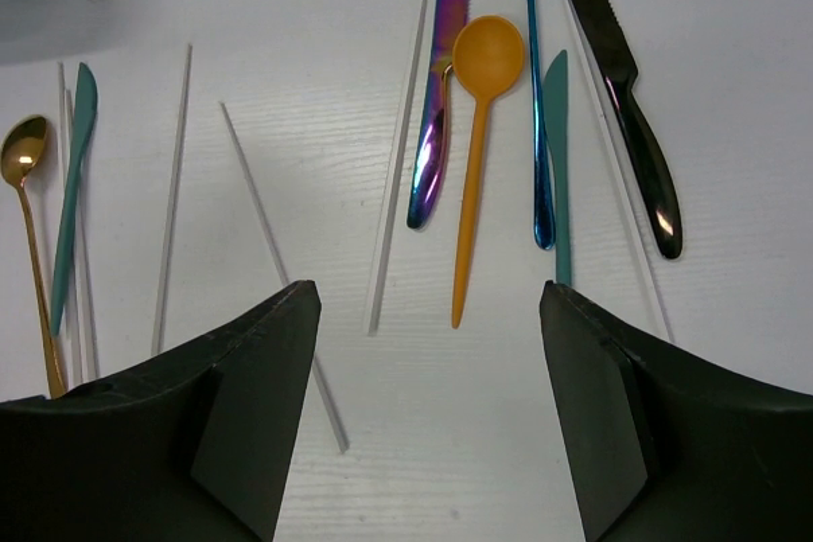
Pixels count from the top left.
A guess about which side of the teal knife @ 85,93 the black knife @ 606,36 is on turned out incorrect. Which side was guessed, left or right?
left

From the camera's view, which side of the black knife @ 606,36 faces away from the teal knife @ 85,93, right or left, so a sideways reach there won't hit the teal knife @ 85,93?
right

Imagine looking back at the camera from the far side of the scene. Would the orange spoon @ 489,46 be on your right or left compared to the gold spoon @ 22,151?
left

From the camera's view, the orange spoon @ 489,46 is not on which side of the gold spoon @ 22,151: left or right?
left

